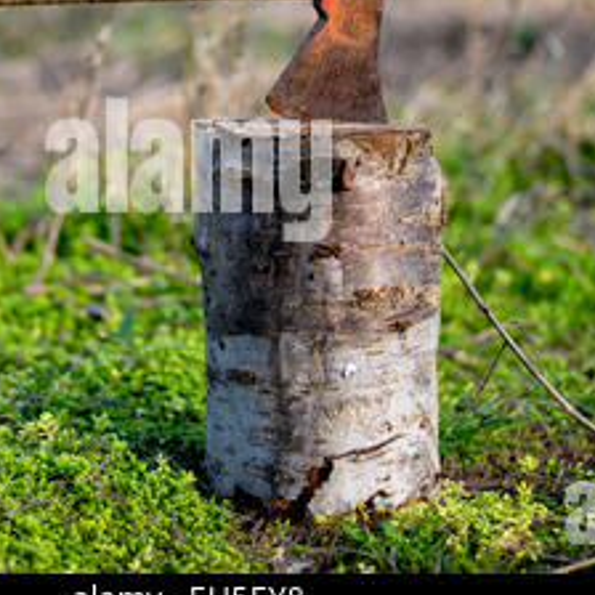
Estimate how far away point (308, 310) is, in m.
2.252
